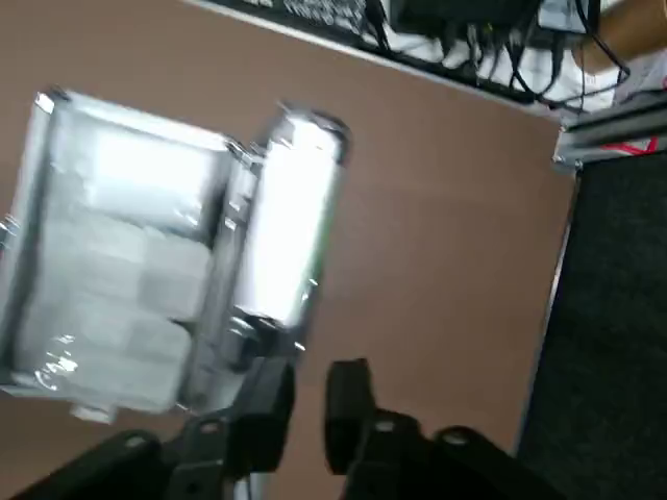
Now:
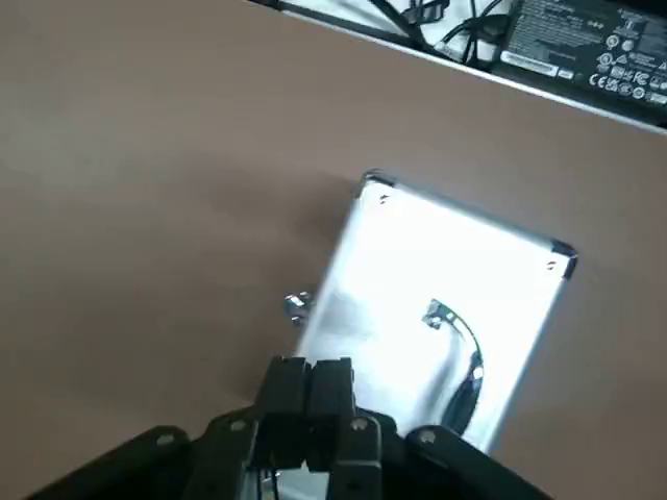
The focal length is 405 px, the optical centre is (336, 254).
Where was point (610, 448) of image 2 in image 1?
[360, 322]
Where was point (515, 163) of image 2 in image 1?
[241, 86]
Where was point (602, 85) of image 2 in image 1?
[299, 13]
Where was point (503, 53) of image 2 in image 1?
out of view
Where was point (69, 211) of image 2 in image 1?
out of view
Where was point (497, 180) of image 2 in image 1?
[228, 103]
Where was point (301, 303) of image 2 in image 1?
[11, 226]
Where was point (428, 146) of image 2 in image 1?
[156, 74]
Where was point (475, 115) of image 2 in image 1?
[197, 42]
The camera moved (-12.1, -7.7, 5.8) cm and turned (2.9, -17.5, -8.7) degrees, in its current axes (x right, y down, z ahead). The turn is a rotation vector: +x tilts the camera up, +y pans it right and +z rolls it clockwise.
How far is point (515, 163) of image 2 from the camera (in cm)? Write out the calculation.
In image 1: (241, 86)
Lens distortion: small
Without the rotation = (241, 86) rotated by (-2.9, 17.5, 8.7) degrees = (391, 109)
Disparity in x = 391 − 515 = -124 px
Pixels from centre = 391 − 336 = 55 px
Depth = (focal length × move right − pixels from centre × move ahead) ÷ disparity = (405 × (-12.1) − 55 × 5.8) ÷ (-124) = (-4900.5 − 319) ÷ (-124) = -5219.5 ÷ (-124) = 42.1 cm
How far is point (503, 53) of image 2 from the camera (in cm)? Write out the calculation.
In image 1: out of view, so can't triangulate
Depth by eye ≈ 38.6 cm
